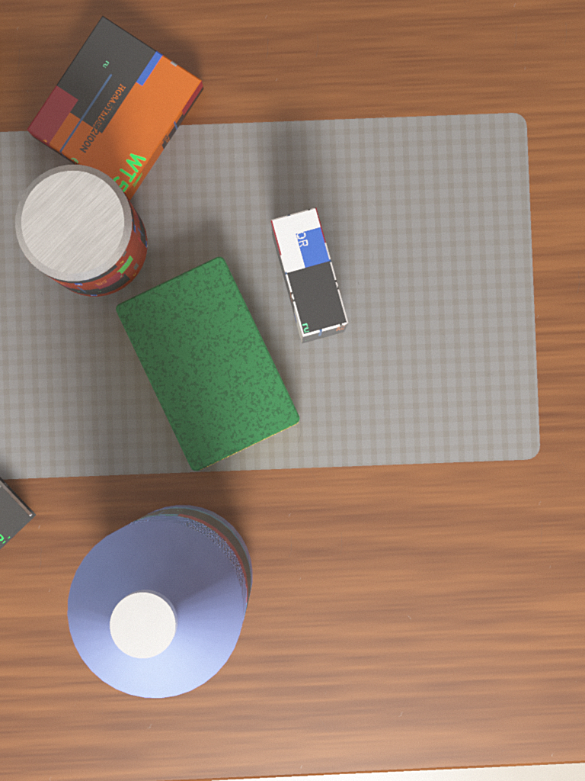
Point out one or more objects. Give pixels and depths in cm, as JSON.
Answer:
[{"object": "box", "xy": [308, 275], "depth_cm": 107.7}, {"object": "sponge", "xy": [207, 364], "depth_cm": 112.3}]

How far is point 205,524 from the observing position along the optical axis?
1.014 metres

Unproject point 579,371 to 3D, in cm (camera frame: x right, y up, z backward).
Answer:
(18.0, 1.2, -116.3)

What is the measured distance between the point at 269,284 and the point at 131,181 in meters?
0.108

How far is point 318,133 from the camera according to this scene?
1167 mm

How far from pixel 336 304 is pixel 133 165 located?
0.532 feet

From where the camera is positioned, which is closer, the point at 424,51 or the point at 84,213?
the point at 84,213

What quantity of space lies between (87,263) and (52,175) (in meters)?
0.053

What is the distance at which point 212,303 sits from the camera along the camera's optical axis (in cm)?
112.4

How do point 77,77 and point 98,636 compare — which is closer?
point 98,636

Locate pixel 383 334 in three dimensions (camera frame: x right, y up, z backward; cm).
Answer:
(5.7, 3.5, -116.3)

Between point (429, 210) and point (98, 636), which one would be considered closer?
point (98, 636)

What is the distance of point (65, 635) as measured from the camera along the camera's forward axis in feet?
3.802

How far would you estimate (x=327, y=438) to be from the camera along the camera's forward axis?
1.162m

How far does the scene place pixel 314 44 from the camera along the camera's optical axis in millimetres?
1169

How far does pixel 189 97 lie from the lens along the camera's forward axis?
113.8 centimetres

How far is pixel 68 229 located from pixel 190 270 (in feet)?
0.348

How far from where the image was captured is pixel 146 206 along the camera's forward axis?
1165 mm
